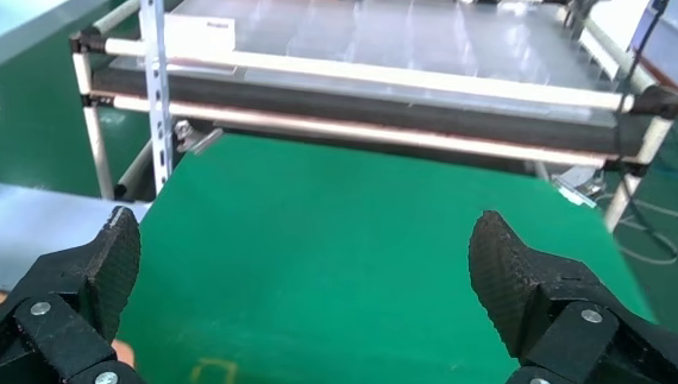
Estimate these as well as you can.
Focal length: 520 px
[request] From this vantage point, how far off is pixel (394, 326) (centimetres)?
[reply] The depth is 55.2 cm.
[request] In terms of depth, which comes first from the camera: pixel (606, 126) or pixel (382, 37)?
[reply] Pixel (606, 126) is nearer the lens.
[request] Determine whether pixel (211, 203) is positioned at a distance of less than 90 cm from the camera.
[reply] yes
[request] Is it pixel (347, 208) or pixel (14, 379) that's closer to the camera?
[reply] Pixel (14, 379), it seems.
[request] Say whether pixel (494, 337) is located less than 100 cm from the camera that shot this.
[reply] yes
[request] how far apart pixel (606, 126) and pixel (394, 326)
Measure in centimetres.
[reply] About 67.6 cm apart.
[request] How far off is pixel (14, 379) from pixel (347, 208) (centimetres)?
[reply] The distance is about 60.0 cm.
